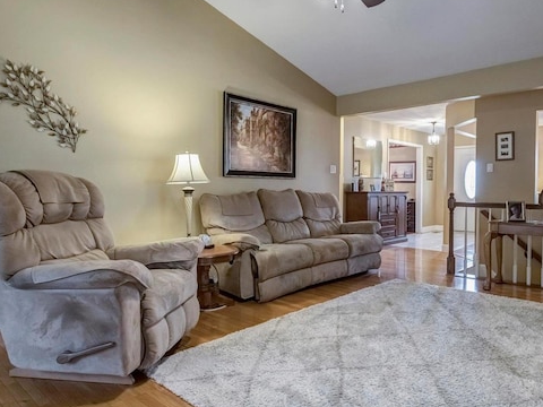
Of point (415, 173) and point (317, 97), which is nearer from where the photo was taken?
point (317, 97)

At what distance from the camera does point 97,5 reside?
3387mm

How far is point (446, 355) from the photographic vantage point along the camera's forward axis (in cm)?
221

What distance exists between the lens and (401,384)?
190cm

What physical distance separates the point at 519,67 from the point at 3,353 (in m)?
5.08

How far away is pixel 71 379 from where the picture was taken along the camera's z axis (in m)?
2.13

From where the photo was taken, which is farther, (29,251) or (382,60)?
(382,60)

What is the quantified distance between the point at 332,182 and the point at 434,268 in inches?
74.3

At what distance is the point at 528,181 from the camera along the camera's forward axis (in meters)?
4.51

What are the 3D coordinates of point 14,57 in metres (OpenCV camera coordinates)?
(-1.86, -1.07, 2.99)

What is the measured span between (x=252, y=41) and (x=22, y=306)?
11.9 feet

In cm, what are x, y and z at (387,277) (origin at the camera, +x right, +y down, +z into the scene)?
(132, 84, 434)

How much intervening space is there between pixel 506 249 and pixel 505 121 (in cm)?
161

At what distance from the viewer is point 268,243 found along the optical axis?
413 centimetres

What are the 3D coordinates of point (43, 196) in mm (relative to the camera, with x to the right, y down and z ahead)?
(-1387, -46, 2510)

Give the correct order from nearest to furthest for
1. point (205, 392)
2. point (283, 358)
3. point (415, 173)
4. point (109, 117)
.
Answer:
point (205, 392) → point (283, 358) → point (109, 117) → point (415, 173)

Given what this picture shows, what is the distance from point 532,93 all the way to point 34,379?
545cm

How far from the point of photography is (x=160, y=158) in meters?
3.84

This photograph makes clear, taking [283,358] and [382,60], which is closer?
[283,358]

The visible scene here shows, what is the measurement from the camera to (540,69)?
3.78 m

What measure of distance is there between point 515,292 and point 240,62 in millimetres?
3823

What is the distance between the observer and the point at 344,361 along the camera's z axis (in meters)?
2.20

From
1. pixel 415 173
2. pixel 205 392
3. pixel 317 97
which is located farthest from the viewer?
pixel 415 173
